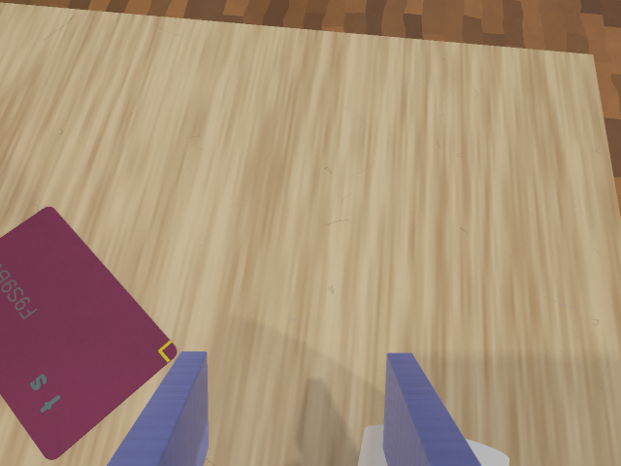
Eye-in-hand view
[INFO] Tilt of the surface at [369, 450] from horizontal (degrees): 68
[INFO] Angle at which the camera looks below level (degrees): 62
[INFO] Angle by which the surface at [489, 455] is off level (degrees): 33
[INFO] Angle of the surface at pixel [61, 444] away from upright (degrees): 89
